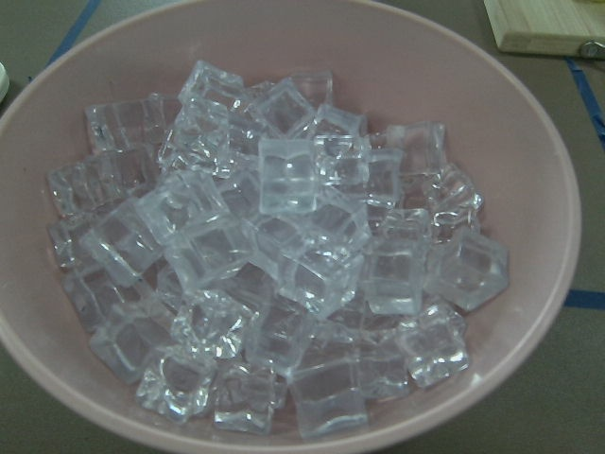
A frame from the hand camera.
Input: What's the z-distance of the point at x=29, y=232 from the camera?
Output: About 16.1 centimetres.
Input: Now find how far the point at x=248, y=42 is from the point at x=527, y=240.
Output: About 15.7 centimetres.
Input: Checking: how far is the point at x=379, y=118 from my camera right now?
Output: About 22.9 centimetres.
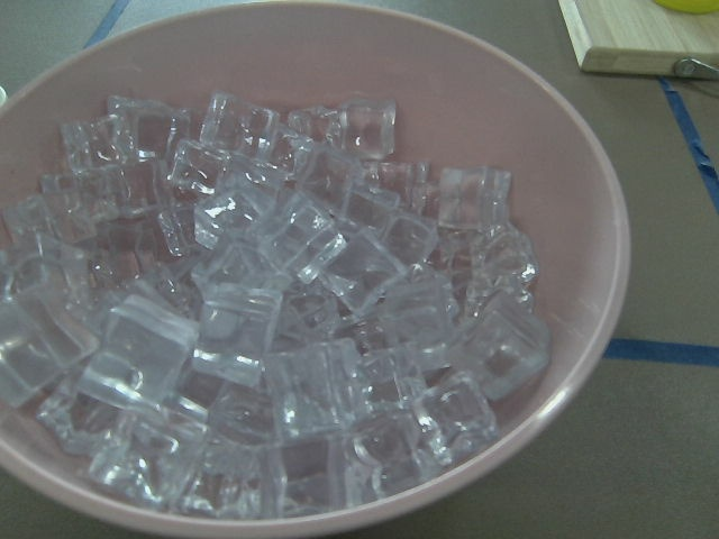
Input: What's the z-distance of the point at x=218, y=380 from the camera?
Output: About 16.3 centimetres.
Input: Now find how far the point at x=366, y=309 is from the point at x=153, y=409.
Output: About 7.5 centimetres.
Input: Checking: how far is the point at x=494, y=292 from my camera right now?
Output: About 18.6 centimetres.
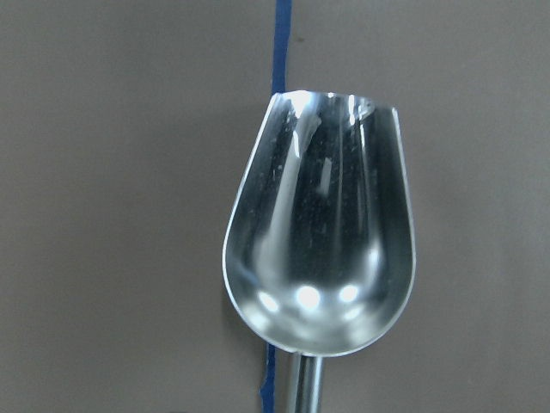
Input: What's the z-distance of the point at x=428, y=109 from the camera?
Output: About 24.5 centimetres.
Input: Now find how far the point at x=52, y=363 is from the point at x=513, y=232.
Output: About 30.1 centimetres.
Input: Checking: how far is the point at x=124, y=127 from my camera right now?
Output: About 25.4 centimetres.
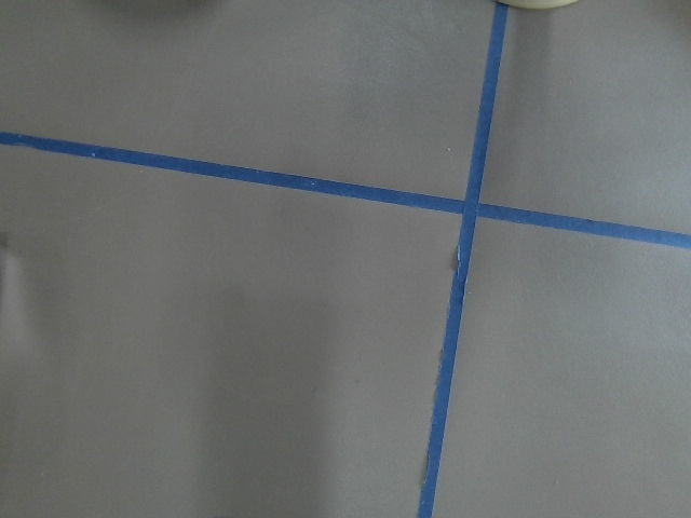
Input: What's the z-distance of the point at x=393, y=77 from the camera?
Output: About 37.9 centimetres.
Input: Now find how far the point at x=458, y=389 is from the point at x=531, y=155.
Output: About 18.1 centimetres.
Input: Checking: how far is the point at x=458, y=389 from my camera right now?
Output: About 36.5 centimetres.
